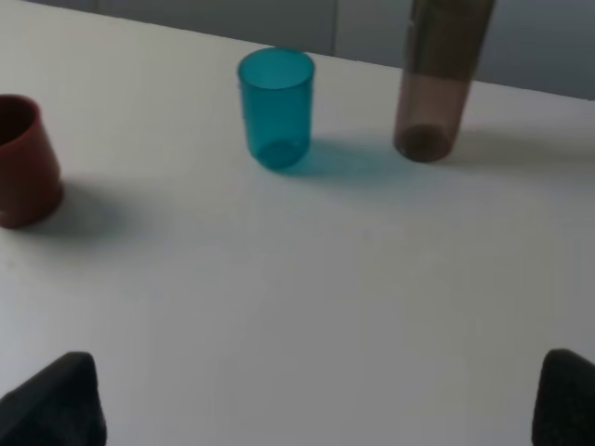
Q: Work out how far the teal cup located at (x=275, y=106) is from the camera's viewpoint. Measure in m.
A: 0.407 metres.
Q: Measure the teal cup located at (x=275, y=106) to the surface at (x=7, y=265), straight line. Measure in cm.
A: 21.3 centimetres.
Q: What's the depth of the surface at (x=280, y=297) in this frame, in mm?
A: 367 millimetres.
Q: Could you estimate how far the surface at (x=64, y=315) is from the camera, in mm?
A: 358 millimetres.
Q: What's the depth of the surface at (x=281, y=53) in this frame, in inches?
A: 16.9 inches.
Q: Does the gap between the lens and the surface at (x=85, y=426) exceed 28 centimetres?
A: No.
